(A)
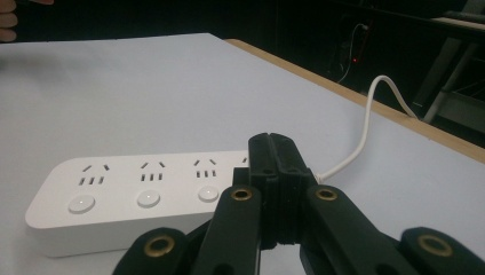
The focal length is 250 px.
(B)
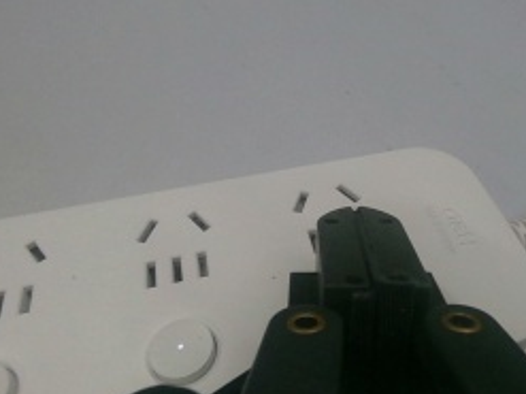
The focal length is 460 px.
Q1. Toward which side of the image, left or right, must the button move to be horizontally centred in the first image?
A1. right

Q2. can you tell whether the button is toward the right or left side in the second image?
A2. left

